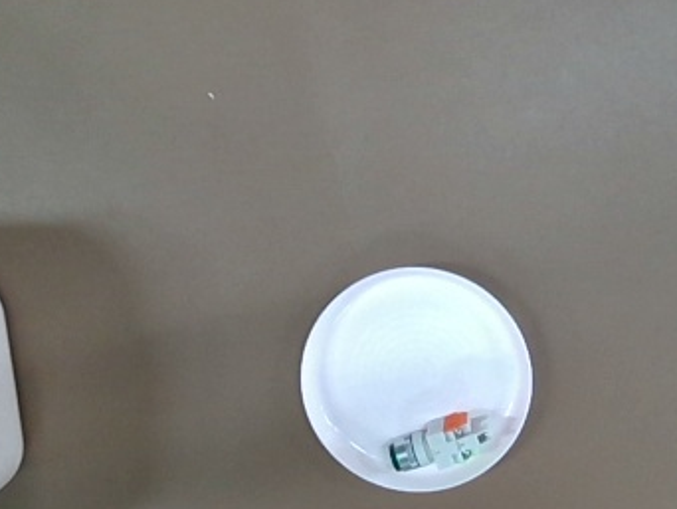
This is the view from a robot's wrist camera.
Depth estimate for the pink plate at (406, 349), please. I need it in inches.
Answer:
24.1 inches
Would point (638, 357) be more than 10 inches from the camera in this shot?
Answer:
Yes
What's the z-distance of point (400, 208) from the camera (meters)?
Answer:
0.605 meters
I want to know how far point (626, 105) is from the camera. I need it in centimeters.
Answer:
56.3 centimeters
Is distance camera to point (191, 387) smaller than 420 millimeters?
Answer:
No
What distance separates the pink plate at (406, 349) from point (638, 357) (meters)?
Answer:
0.185 meters
